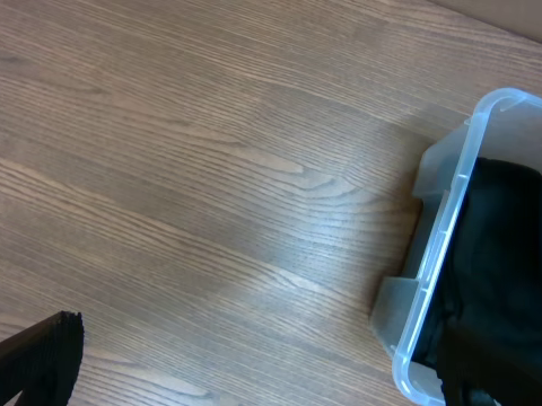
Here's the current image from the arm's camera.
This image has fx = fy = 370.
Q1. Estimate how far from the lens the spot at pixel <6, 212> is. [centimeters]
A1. 42.2 cm

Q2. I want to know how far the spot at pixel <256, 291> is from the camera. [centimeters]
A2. 43.0 cm

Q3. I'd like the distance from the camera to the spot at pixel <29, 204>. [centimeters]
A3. 42.4 cm

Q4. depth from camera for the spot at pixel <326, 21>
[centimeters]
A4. 45.7 cm

